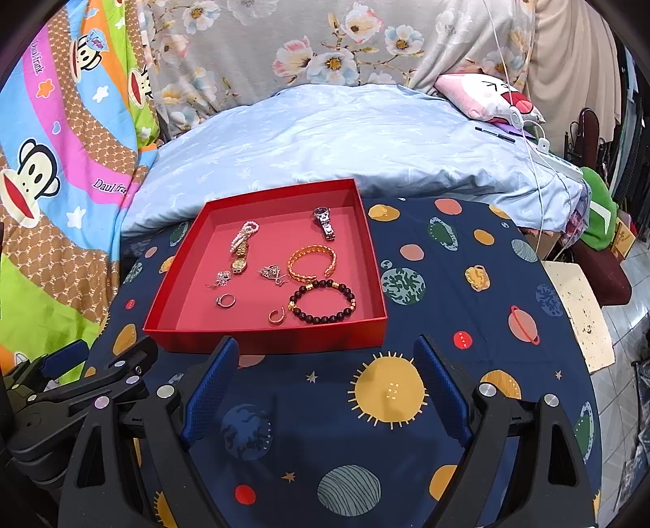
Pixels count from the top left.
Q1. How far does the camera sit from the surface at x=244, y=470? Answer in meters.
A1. about 0.156 meters

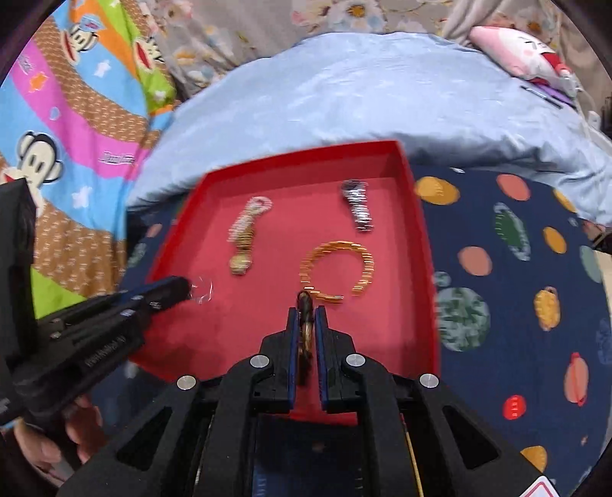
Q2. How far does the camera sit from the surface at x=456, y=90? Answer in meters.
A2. about 0.288 meters

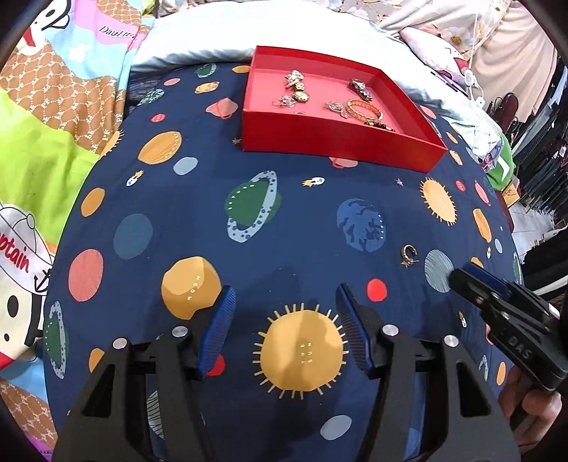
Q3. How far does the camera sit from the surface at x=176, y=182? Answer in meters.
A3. about 0.180 meters

